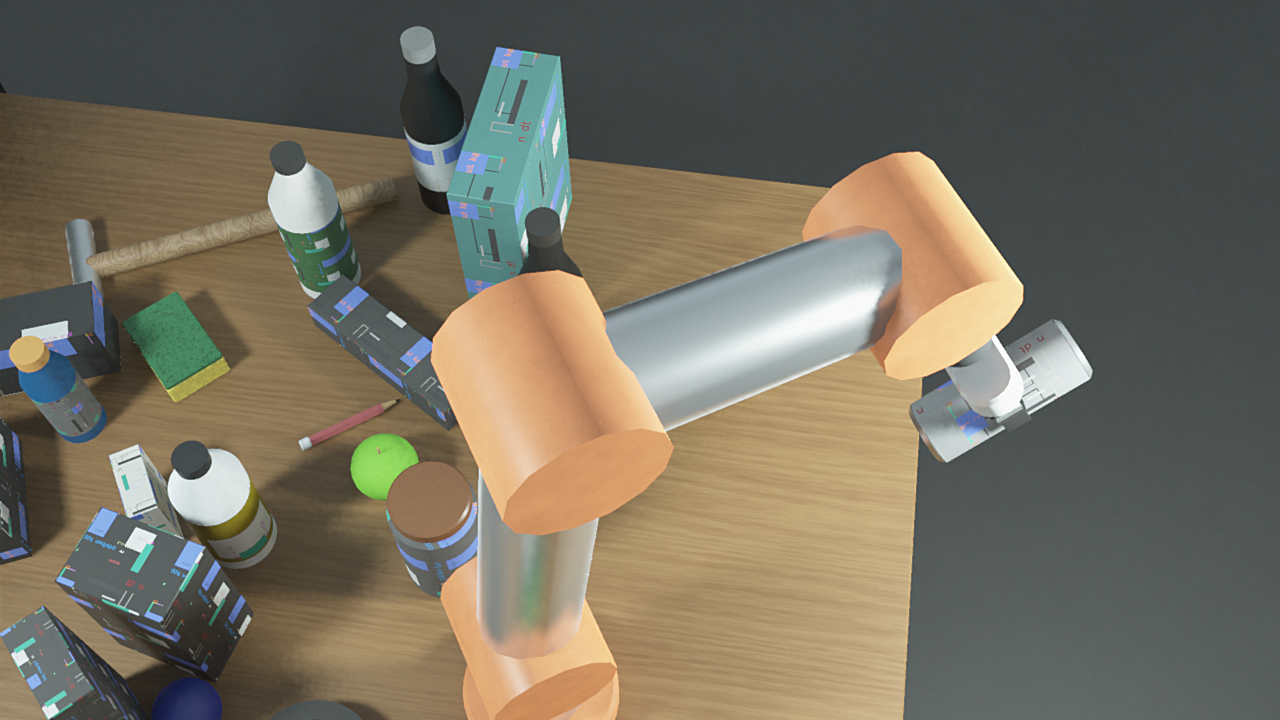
Range to the box located at (156, 594)? No need to be exact. Reply in plain English.
In camera coordinates, the box located at (156, 594) has a depth of 1.1m.
What's the depth of the jar located at (433, 522) in this frame? No need to be exact. Reply in plain English.
The z-distance from the camera to the jar located at (433, 522) is 1.1m.
Identify whichever of pixel (1017, 70) and the bottle located at (430, 119) lies farther from the camera. Reply in plain English.
Of pixel (1017, 70) and the bottle located at (430, 119), the one sitting further away is pixel (1017, 70).
Guess how far pixel (79, 293) is from the lens. No need to be exact. Reply in plain English.
Pixel (79, 293) appears at a camera distance of 1.3m.
Which object, pixel (379, 565) or pixel (1227, 610), has more distance to the camera? Reply in plain English.
Of pixel (379, 565) and pixel (1227, 610), the more distant from the viewpoint is pixel (1227, 610).
